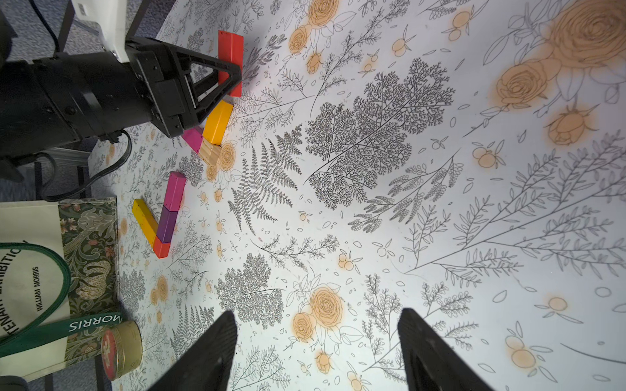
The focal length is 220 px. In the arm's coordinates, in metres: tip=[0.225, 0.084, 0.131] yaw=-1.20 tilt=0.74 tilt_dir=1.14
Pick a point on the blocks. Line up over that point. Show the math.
Blocks: at (176, 191)
Going straight down, the gripper lands at: (390, 263)
Gap right in the image ~ -0.359 m
Gap up in the image ~ 0.071 m
Image right, in the arm's axes = (cos(yaw), sin(yaw)) = (cos(-1.20), sin(-1.20)) = (0.362, -0.932)
Image up, in the arm's axes = (-sin(yaw), cos(yaw)) = (0.932, 0.362)
Move = gap right * image right + gap up * image up = -0.359 * (0.362, -0.932) + 0.071 * (0.932, 0.362) = (-0.064, 0.360) m
Goal = tip + move = (0.225, 0.084) + (-0.064, 0.360) = (0.161, 0.444) m
Length of the move = sqrt((-0.064)**2 + 0.360**2) = 0.366 m
Lined up before the move (within 0.02 m)? 0.366 >= 0.02, so no
